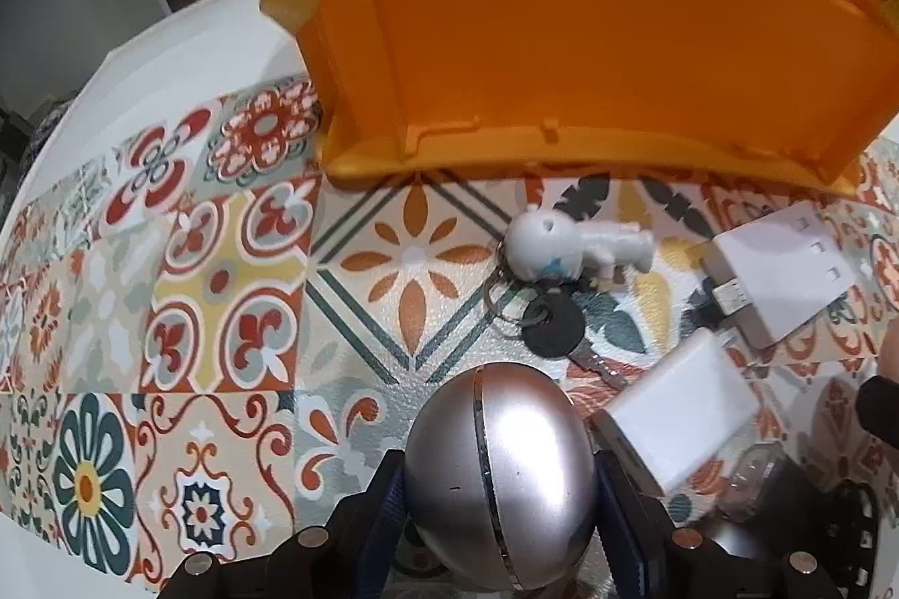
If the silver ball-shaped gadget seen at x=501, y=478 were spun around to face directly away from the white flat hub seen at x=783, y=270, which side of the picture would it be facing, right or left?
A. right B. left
B
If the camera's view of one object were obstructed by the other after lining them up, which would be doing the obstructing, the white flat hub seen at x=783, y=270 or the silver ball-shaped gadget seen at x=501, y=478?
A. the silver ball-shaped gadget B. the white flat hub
A
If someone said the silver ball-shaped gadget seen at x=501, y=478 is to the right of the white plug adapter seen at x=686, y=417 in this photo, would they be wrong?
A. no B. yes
B
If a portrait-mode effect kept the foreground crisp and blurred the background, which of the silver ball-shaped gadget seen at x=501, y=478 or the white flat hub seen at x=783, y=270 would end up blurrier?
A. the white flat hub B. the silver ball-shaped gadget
A
